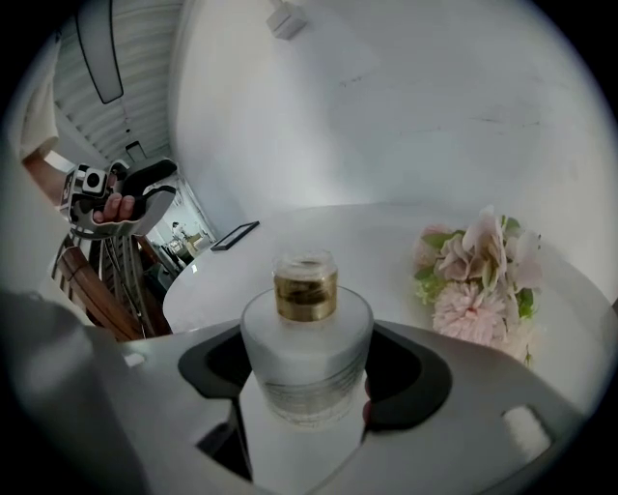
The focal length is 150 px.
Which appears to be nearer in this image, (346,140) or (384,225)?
(384,225)

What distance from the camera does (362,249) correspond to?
9.87 inches

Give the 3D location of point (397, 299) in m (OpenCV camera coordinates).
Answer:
(0.105, 0.064, 0.153)

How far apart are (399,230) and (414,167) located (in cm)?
15.4

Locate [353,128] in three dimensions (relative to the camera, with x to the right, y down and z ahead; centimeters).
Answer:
(10.8, -28.4, 28.8)

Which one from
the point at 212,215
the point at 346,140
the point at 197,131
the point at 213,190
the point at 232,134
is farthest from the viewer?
the point at 212,215

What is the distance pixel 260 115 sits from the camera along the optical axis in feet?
1.385

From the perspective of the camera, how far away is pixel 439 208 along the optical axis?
0.259 metres

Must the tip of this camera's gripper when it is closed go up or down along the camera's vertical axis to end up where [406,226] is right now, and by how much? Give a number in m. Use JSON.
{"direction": "up", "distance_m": 0.090}

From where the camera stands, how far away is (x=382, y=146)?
27.5 centimetres

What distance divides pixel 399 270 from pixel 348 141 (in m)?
0.329

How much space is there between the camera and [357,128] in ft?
0.926

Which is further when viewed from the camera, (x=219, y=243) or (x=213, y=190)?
(x=213, y=190)

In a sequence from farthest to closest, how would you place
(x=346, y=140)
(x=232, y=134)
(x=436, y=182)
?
(x=232, y=134) > (x=346, y=140) > (x=436, y=182)

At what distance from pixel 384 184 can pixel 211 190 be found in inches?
65.03

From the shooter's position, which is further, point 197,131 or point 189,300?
point 197,131

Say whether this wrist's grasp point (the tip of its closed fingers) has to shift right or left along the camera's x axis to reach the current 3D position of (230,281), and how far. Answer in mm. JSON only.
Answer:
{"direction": "left", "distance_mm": 184}

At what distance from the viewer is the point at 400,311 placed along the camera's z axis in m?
0.139

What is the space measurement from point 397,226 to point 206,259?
0.668 m

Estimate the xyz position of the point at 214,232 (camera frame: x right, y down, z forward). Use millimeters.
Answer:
(-2165, -305, 3009)

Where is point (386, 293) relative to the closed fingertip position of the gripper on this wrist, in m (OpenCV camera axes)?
(0.104, 0.007, 0.059)

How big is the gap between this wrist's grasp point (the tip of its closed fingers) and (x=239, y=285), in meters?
0.242

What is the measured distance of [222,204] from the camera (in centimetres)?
132.6

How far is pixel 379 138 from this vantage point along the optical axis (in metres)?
0.269

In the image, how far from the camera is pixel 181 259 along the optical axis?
10.978 feet

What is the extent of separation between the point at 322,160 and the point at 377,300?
403mm

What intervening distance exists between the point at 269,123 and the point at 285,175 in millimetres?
204
